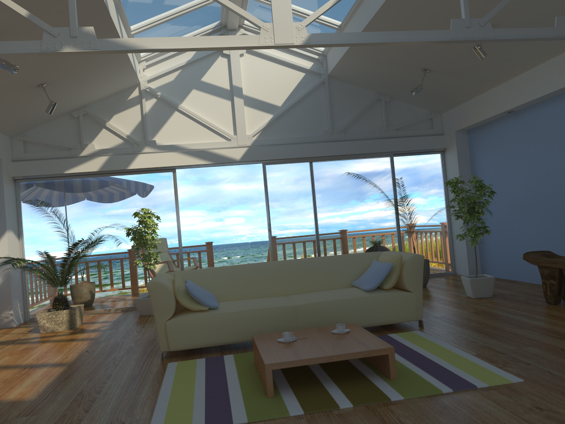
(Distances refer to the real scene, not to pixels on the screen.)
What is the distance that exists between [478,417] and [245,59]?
20.3 feet

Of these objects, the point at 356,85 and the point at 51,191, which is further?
the point at 356,85

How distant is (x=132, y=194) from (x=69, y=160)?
0.96 metres

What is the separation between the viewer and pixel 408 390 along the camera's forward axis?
9.16 ft

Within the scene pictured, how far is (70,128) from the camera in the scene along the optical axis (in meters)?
6.95

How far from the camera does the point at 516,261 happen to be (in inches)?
257

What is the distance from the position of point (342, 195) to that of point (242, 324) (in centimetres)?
385

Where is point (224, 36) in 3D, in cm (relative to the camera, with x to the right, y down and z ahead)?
(-39, -118, 330)

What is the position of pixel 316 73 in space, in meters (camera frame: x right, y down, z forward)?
(0.52, -2.13, 7.54)

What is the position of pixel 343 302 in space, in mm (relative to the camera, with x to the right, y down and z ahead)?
(524, 781, 4208)

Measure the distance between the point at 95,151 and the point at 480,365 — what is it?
577 centimetres

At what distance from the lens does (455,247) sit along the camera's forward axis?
7.69 meters

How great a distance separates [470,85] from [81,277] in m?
5.95

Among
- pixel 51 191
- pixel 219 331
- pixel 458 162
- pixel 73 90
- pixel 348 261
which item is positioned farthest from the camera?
pixel 458 162

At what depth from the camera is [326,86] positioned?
7.49m

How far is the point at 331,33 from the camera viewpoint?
3.42m

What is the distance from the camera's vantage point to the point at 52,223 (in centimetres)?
688

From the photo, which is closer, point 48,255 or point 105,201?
point 48,255

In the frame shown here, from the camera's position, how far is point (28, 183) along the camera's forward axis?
22.5 feet

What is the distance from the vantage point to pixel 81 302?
22.6 feet

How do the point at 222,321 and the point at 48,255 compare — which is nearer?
the point at 222,321

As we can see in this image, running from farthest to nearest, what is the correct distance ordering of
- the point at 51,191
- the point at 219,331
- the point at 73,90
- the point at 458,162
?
the point at 458,162, the point at 51,191, the point at 73,90, the point at 219,331

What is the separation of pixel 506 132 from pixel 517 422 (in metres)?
5.04
